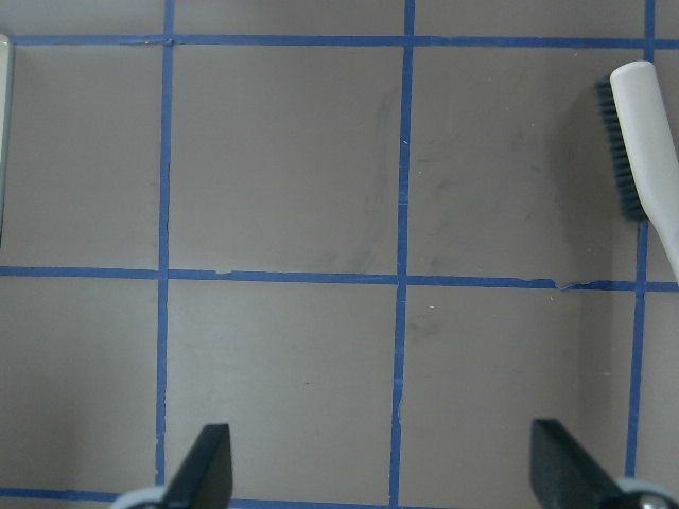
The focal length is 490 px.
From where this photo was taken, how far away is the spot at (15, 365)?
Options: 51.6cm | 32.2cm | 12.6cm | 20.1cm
51.6cm
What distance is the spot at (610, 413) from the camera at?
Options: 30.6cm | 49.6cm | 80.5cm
49.6cm
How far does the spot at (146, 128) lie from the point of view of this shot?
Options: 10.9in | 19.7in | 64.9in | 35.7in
19.7in
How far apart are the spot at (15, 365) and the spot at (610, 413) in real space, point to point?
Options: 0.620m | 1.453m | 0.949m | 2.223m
0.620m
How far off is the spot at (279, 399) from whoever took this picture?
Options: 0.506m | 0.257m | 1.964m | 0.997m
0.506m
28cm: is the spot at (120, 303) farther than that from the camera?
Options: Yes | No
Yes
